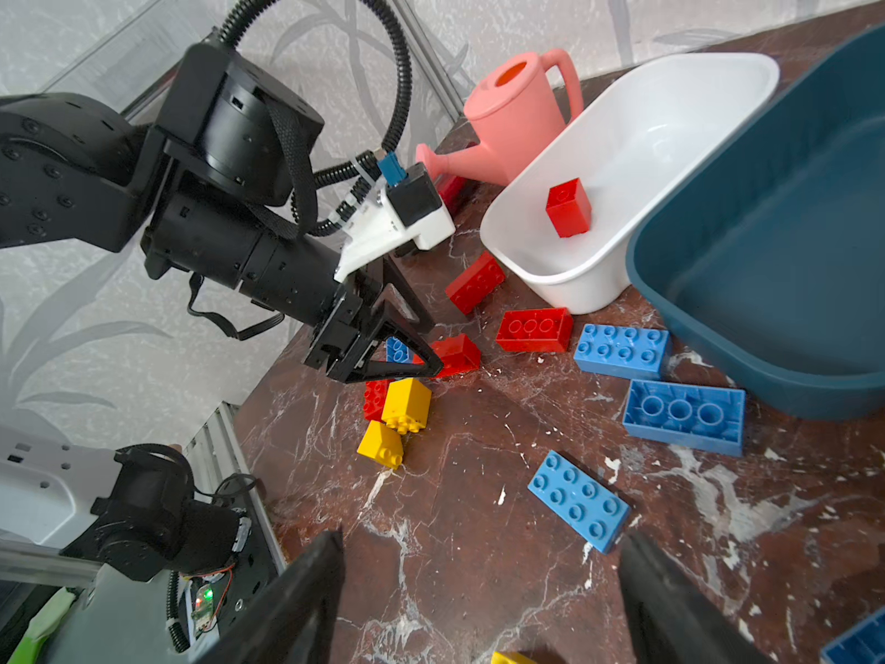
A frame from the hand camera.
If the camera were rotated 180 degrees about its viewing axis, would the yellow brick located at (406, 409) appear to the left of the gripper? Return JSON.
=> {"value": "no"}
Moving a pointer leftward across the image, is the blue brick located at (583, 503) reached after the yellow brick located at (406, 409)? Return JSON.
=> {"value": "no"}
